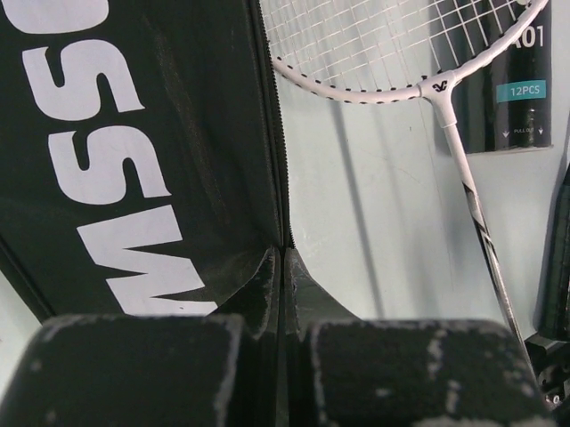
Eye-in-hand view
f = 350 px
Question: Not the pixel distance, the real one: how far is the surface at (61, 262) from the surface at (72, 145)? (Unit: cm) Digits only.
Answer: 6.8

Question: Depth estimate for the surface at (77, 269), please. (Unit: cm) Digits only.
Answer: 20.1

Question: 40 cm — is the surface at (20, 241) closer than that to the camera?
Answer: yes

